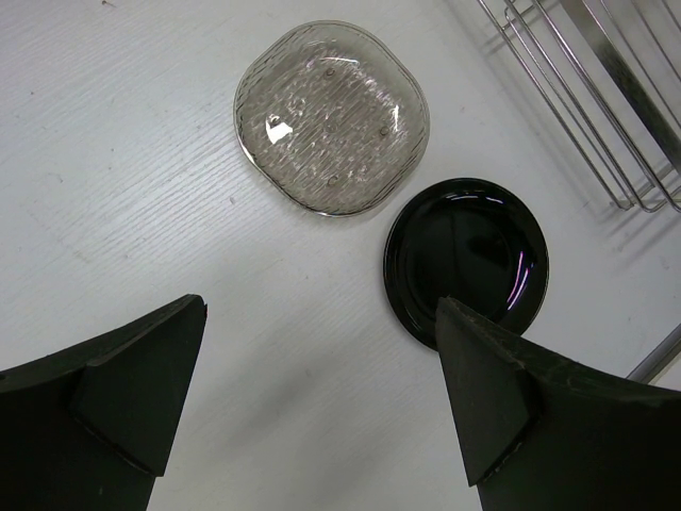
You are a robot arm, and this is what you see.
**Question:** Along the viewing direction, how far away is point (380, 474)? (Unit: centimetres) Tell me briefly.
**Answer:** In this image, the depth of point (380, 474) is roughly 34.9 cm.

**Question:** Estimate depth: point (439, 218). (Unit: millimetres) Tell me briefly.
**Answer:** Point (439, 218) sits 349 mm from the camera.

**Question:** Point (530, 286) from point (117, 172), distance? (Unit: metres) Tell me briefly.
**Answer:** Measured point to point, point (530, 286) and point (117, 172) are 0.348 m apart.

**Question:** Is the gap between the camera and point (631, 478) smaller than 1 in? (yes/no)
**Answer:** No.

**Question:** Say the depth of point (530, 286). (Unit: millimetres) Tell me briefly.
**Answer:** Point (530, 286) sits 358 mm from the camera.

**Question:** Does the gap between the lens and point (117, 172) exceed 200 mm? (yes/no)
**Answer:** Yes.

